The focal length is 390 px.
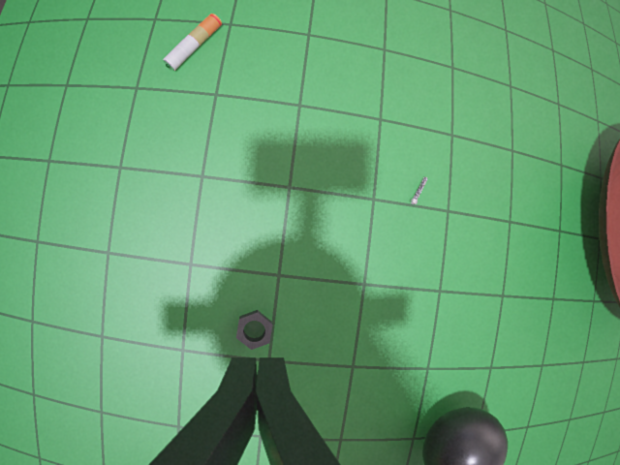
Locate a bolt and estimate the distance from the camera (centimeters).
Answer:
(418, 191), 23.9 centimeters

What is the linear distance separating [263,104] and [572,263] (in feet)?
0.848

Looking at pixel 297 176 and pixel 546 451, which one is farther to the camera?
pixel 546 451

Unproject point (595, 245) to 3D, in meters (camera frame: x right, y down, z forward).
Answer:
(0.238, 0.011, 0.266)

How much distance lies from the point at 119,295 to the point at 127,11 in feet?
0.625

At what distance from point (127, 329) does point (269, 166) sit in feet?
0.431

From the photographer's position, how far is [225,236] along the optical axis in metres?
0.223

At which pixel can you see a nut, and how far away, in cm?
[258, 340], 21.6 cm

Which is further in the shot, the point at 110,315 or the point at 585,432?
the point at 585,432

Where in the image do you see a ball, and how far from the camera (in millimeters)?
(466,439), 194 millimeters

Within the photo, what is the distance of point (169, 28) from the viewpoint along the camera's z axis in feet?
0.727

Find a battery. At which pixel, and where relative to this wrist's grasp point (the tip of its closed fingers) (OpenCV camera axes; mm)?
(192,42), offset (-55, -166, 91)

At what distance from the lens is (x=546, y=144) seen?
260 mm

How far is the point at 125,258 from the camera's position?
21.4 cm

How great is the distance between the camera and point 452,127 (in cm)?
24.8

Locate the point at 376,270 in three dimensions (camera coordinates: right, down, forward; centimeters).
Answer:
(4.1, 2.3, 23.6)

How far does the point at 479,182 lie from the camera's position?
24.9cm

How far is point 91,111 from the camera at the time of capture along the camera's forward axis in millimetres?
213

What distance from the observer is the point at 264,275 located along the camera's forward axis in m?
0.226

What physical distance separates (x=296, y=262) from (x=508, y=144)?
0.569 feet
